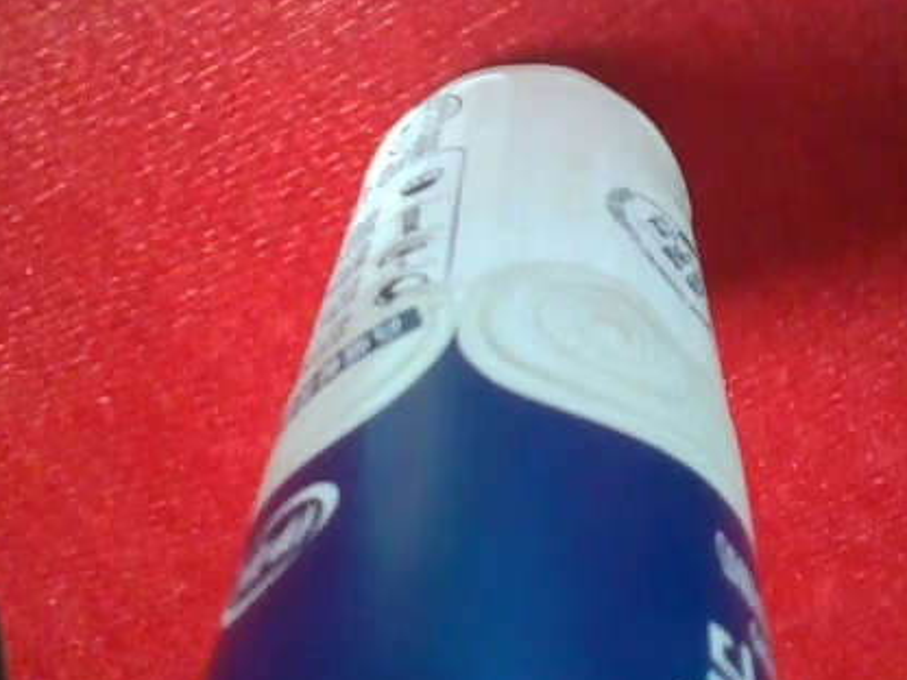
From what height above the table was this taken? 0.200 m
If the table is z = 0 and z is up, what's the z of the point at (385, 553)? 0.121 m
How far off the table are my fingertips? 0.105 m
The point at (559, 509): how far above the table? 0.116 m
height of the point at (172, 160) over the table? 0.000 m
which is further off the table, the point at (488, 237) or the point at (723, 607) the point at (723, 607)
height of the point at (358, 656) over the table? 0.131 m
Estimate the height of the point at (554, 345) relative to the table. 0.093 m
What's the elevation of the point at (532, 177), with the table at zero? 0.051 m
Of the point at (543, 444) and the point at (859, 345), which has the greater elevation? the point at (543, 444)
